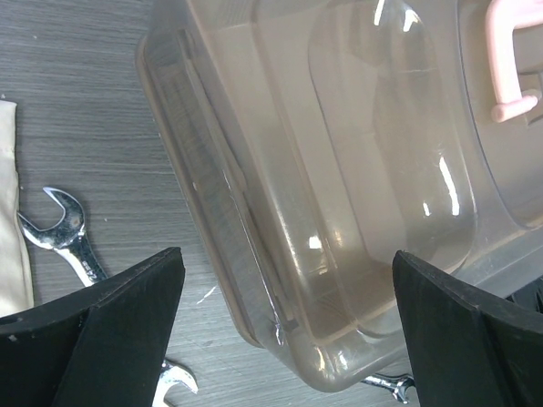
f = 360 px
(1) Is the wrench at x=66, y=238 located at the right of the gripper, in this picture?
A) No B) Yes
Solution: A
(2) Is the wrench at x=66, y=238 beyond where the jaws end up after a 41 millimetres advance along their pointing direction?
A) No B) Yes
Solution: B
